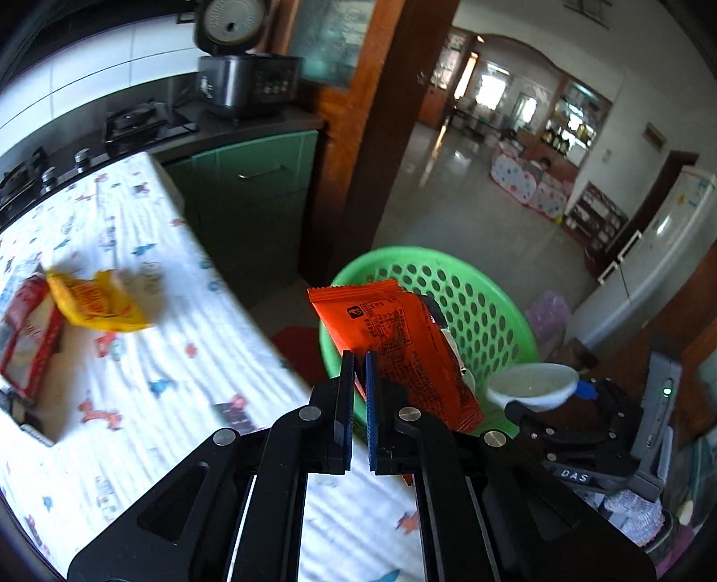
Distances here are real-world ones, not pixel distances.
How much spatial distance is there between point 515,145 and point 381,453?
5109 millimetres

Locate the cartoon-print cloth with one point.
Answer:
(135, 403)

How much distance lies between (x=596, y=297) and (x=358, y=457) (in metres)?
1.859

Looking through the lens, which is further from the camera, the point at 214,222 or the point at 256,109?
the point at 214,222

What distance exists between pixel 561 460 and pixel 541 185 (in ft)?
11.853

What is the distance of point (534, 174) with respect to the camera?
2.739m

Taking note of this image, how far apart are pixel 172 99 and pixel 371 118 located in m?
0.756

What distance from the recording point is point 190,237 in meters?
0.265

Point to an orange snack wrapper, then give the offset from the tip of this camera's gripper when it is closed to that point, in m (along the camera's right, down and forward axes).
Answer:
[395, 340], offset (0.016, -0.011, -0.003)

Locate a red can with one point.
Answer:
(27, 323)

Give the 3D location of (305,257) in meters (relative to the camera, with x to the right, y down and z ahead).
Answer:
(-0.233, -0.135, 1.152)

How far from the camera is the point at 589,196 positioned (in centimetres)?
256.0

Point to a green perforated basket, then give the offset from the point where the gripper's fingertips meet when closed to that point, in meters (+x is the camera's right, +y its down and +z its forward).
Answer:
[493,314], offset (0.191, 0.001, 0.235)

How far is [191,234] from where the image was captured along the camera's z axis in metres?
0.272

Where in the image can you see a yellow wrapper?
(94, 300)

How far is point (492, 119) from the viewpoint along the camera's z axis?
398.0cm

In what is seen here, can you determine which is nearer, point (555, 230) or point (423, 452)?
point (423, 452)

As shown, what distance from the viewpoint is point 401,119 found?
0.779m

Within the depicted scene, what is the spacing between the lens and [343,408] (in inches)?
3.12

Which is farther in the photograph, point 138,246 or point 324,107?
point 324,107

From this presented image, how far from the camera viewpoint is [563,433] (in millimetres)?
137

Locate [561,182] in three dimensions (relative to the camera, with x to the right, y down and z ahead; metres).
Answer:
(2.927, -1.560, 3.040)
